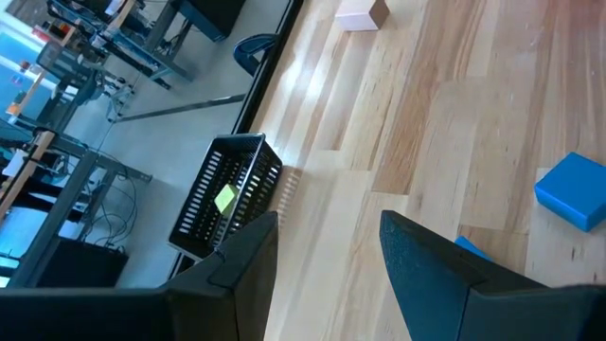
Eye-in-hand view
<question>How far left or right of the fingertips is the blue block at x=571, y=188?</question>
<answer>0.141 m to the right, roughly.</answer>
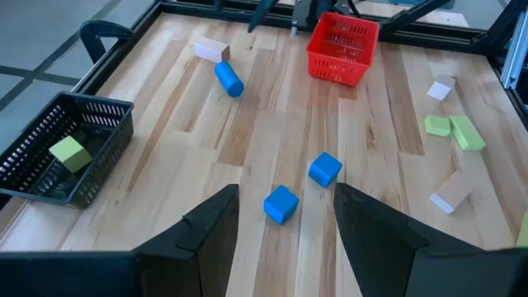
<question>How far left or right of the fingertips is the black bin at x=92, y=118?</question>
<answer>0.270 m to the left, roughly.</answer>
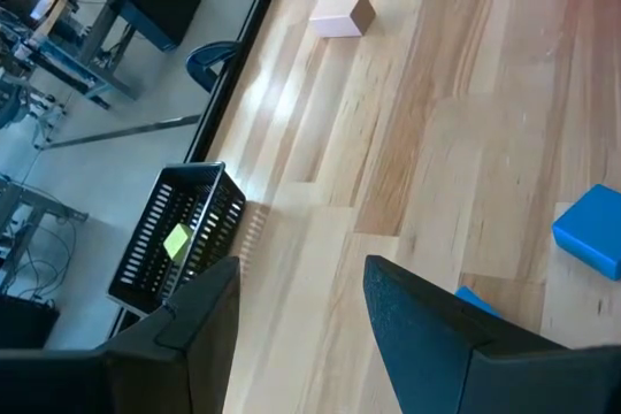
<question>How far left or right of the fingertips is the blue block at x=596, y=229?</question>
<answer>0.140 m to the right, roughly.</answer>
